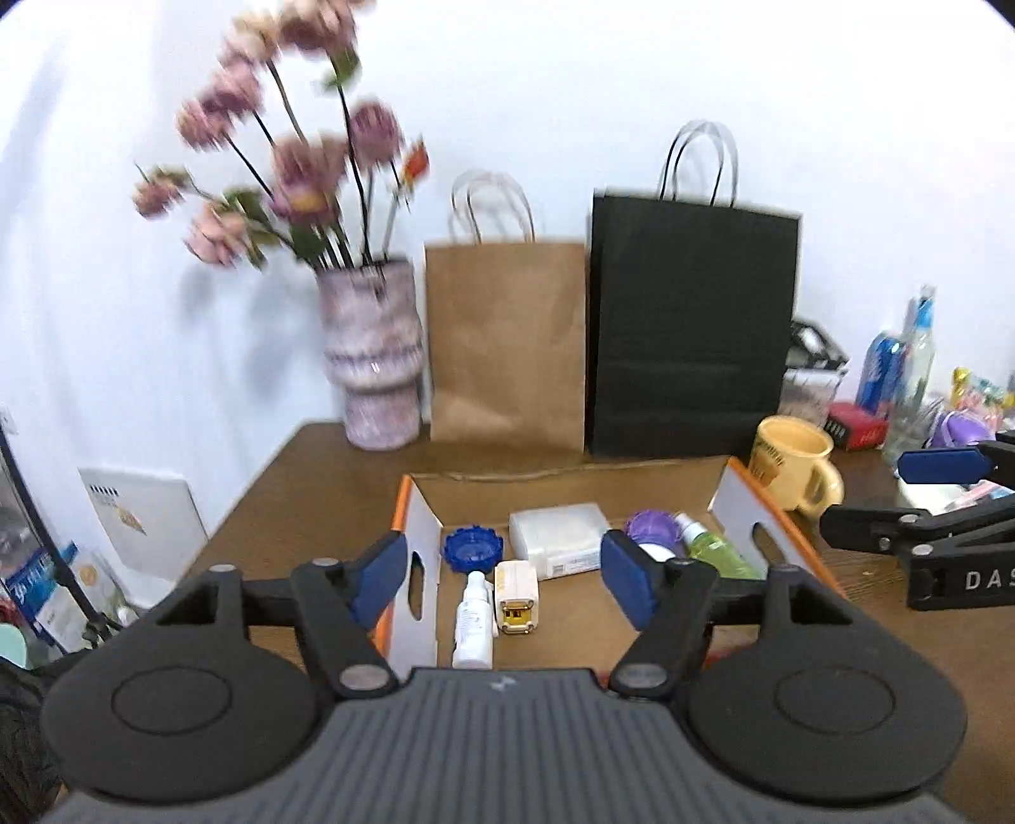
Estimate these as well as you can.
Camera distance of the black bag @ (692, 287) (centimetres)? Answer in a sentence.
From where the picture was taken, the black bag @ (692, 287) is about 50.6 cm away.
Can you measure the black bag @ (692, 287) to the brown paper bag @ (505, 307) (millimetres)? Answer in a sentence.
The straight-line distance between the black bag @ (692, 287) and the brown paper bag @ (505, 307) is 229 mm.
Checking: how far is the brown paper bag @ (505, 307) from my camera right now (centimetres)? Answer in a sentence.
Looking through the camera, the brown paper bag @ (505, 307) is about 57.9 cm away.
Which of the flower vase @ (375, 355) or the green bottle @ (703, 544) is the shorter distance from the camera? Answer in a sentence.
Of the flower vase @ (375, 355) and the green bottle @ (703, 544), the one in front from the camera's view is the green bottle.
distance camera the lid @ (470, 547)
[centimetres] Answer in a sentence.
Measured from the camera, the lid @ (470, 547) is 41.7 cm away.
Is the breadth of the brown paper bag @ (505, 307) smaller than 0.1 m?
No
